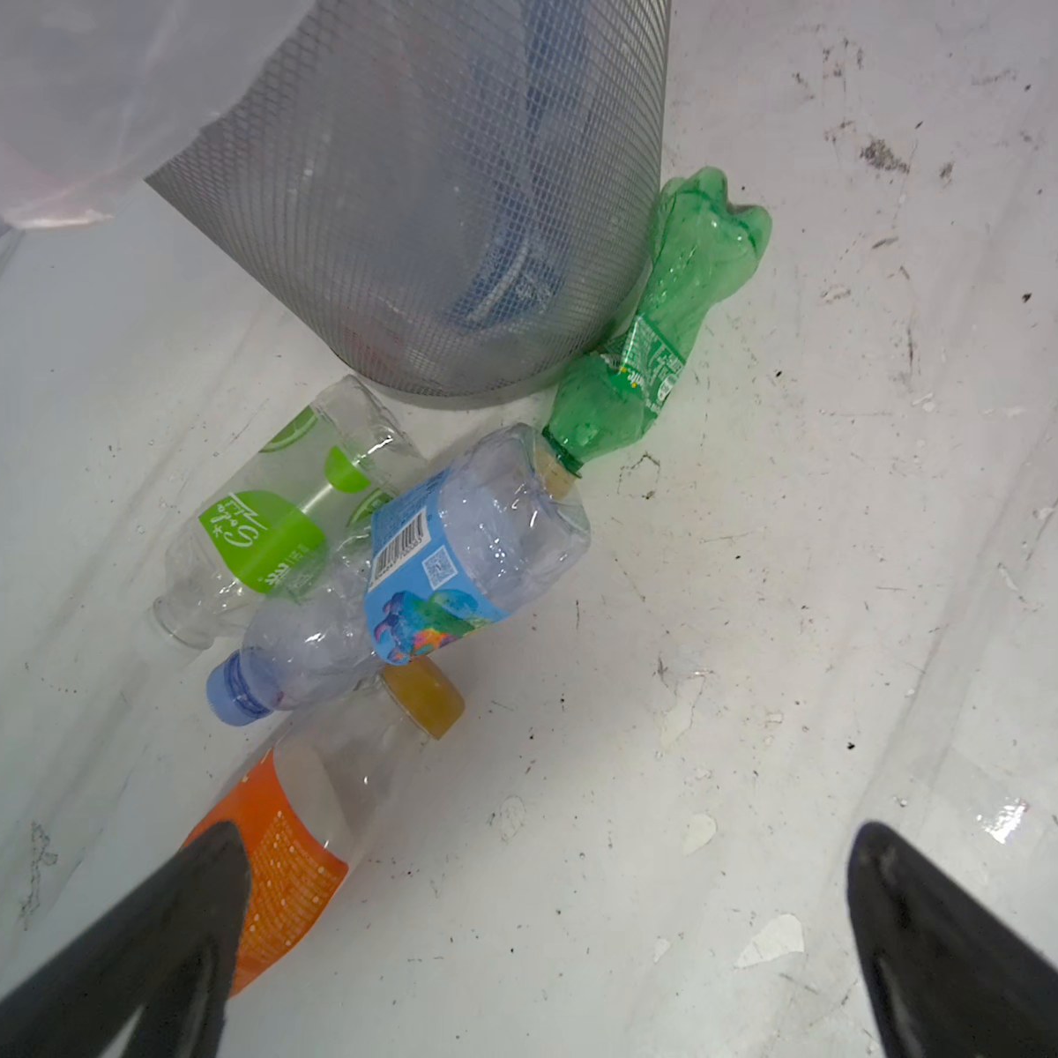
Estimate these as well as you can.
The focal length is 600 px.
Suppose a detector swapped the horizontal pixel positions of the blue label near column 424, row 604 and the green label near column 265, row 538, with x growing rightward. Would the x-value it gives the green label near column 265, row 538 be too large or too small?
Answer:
Too large
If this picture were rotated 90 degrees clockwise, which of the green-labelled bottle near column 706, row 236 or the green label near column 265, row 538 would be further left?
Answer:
The green label
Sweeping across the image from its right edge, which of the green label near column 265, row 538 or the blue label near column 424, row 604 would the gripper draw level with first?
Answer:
The blue label
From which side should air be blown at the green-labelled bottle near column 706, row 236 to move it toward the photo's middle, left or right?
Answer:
Right
